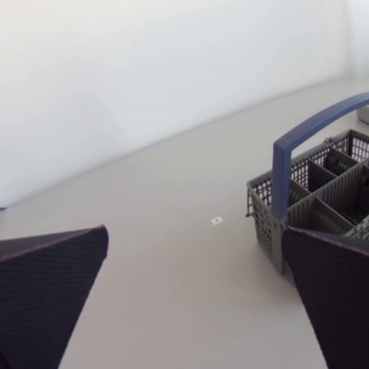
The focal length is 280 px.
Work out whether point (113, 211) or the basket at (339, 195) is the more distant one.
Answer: The more distant is point (113, 211).
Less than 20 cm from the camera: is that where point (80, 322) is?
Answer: No.
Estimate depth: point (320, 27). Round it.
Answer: About 77 cm.
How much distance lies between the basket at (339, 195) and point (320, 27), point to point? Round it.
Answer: 77 cm
